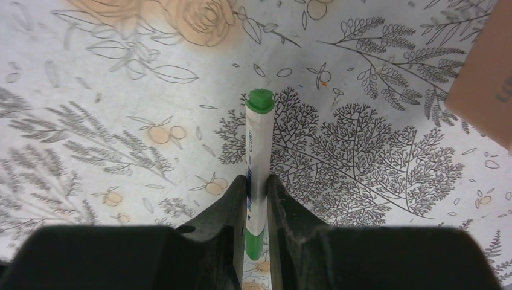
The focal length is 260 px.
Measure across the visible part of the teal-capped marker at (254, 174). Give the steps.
True size ≈ 1.2 cm
Endpoints: (246, 174), (268, 174)
Size in pixels = 268 - 246 = 22 px
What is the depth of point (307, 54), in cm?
12.1
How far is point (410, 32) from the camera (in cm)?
11.6
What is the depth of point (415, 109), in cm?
13.7
